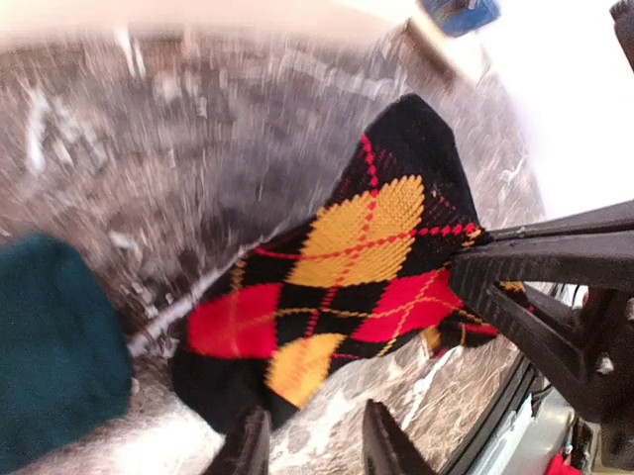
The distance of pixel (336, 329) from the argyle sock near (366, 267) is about thirty-one millimetres.
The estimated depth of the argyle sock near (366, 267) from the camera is one hundred eleven millimetres.
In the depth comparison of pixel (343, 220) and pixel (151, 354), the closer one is pixel (343, 220).
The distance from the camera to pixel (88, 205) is one hundred twenty-three millimetres.
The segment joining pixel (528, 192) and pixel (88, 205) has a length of five hundred seventy-seven millimetres.
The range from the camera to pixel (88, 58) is one hundred twenty-seven millimetres.
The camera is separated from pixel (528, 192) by four hundred seventy-five millimetres.
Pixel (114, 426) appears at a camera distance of one hundred thirteen millimetres.
